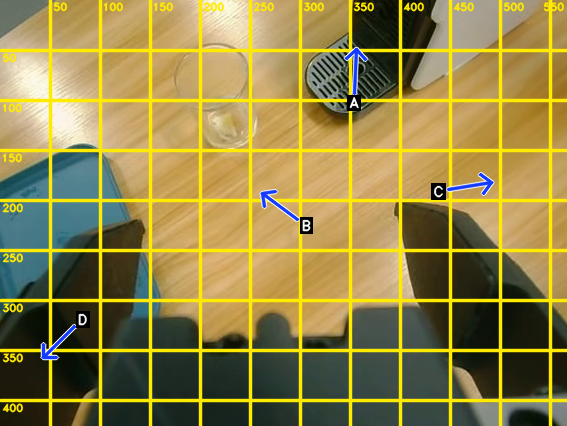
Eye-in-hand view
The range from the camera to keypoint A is 39.0 cm.
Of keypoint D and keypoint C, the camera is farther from keypoint C.
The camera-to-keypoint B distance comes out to 37.6 cm.
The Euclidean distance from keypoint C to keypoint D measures 40.4 cm.
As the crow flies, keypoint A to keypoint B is 18.9 cm.
